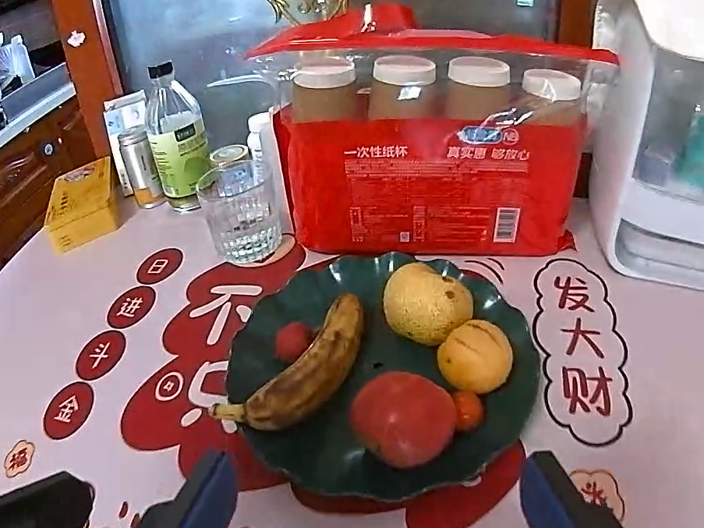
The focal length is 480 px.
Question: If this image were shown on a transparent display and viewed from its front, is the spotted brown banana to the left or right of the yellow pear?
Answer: left

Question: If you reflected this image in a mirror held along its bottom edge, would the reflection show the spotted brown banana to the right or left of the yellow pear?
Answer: left

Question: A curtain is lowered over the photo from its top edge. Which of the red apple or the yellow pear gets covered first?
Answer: the yellow pear

